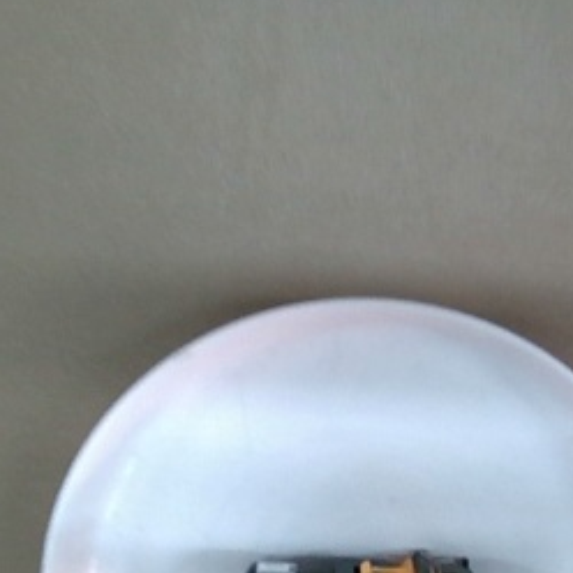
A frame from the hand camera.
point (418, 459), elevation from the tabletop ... 0 mm
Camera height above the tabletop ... 257 mm
